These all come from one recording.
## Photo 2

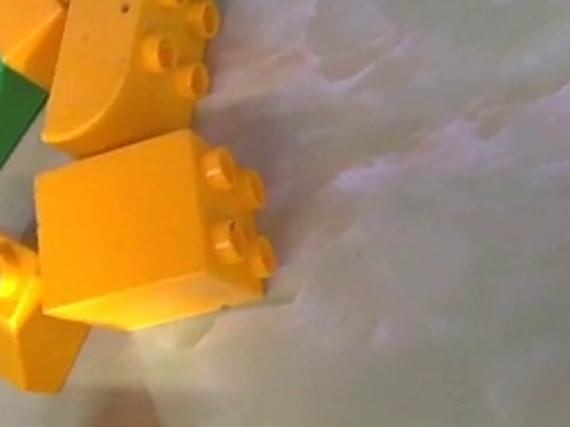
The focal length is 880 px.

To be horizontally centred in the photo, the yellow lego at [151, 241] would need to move right.
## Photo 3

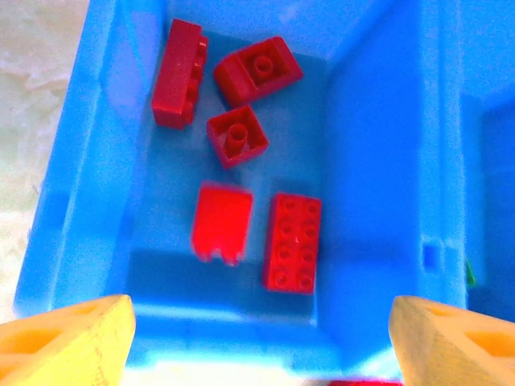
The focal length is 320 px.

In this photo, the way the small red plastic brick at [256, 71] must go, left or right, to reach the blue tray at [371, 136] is right.
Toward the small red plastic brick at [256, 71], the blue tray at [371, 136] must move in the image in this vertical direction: up.
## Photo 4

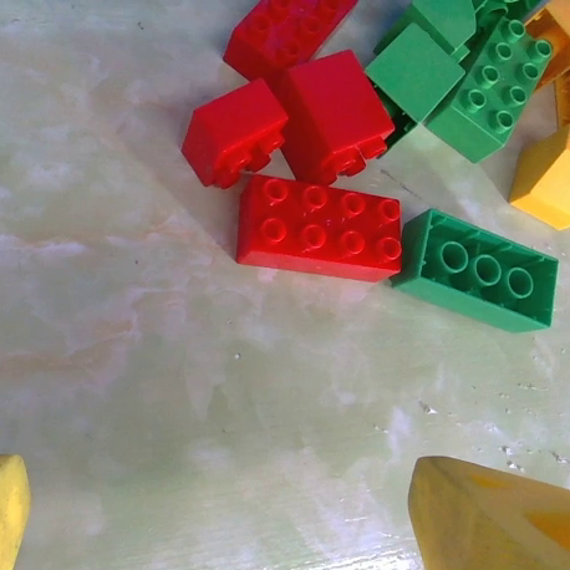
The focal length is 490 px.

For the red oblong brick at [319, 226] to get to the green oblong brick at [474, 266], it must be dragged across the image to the right.
